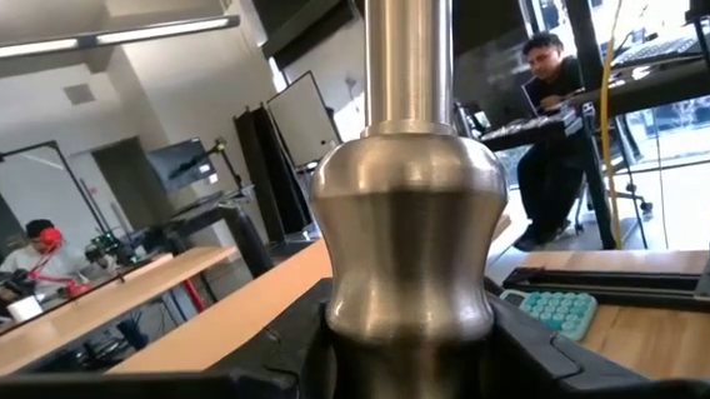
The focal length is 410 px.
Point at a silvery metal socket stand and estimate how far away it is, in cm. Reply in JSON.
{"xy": [411, 185], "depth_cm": 6.9}
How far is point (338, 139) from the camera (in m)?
3.928
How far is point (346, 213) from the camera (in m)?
0.074
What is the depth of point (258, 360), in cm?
6.4
